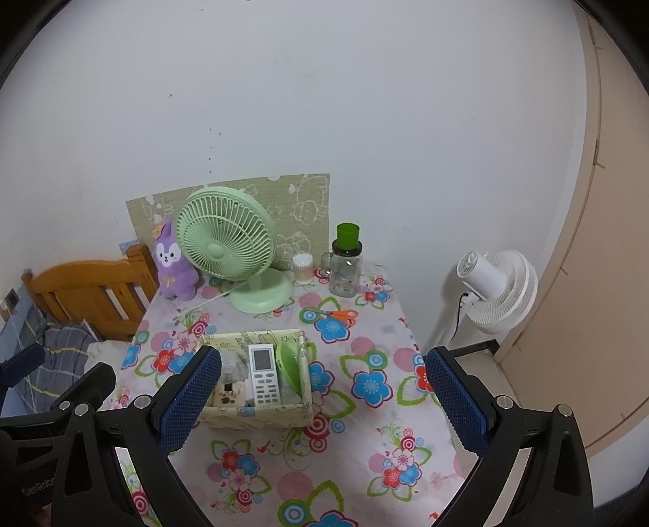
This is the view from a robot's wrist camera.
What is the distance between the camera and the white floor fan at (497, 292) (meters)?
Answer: 0.638 m
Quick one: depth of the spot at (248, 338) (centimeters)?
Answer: 43.5 cm
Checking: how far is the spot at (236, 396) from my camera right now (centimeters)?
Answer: 40.1 cm
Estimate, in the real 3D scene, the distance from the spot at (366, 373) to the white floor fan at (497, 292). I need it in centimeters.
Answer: 50.7 cm
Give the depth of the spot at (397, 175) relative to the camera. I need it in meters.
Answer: 0.612 m
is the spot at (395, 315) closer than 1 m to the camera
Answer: Yes
